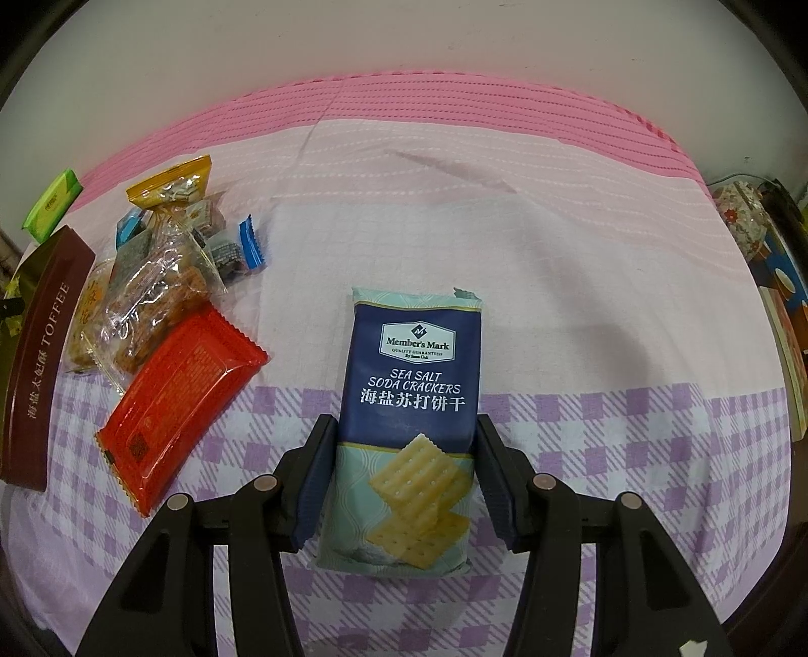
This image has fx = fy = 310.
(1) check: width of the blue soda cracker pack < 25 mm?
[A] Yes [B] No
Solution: [B] No
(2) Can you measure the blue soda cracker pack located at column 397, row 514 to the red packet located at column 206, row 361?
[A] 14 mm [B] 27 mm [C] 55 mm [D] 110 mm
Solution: [D] 110 mm
